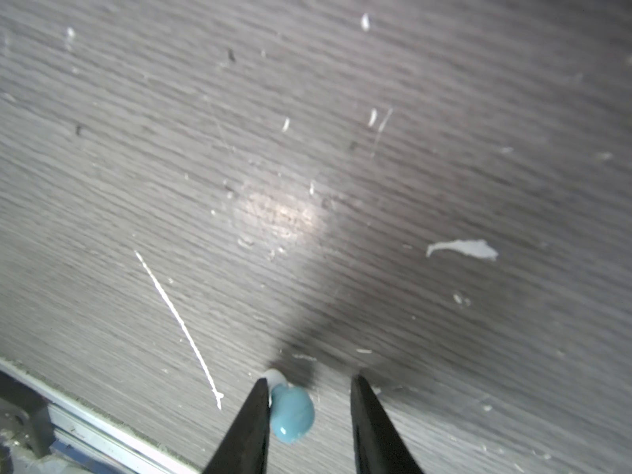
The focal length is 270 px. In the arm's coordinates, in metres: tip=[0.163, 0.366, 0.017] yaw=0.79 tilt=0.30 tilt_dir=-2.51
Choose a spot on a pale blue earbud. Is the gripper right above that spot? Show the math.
Pale blue earbud: pixel (291, 414)
Where the gripper would land: (317, 390)
Error right in the image: about -0.006 m
Error up in the image: about 0.000 m
Image right, in the arm's axes = (cos(yaw), sin(yaw)) = (cos(0.79), sin(0.79)) = (0.704, 0.710)
Image up, in the arm's axes = (-sin(yaw), cos(yaw)) = (-0.710, 0.704)
Move = error right * image right + error up * image up = -0.006 * (0.704, 0.710) + 0.000 * (-0.710, 0.704) = (-0.004, -0.004) m
Target = tip + move = (0.163, 0.366) + (-0.004, -0.004) = (0.159, 0.362) m
Distance to move = sqrt((-0.004)^2 + (-0.004)^2) = 0.006 m
Lined up (within 0.02 m)? 0.006 < 0.02, so yes
